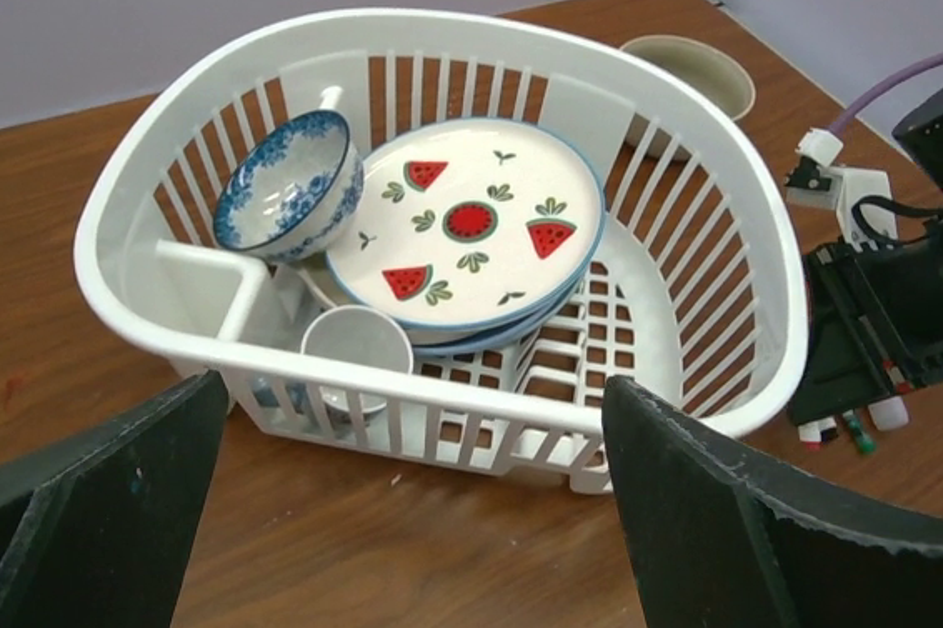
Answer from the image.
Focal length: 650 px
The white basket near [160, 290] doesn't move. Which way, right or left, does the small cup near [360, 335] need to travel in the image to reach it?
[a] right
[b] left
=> [b]
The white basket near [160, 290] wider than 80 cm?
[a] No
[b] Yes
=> [a]
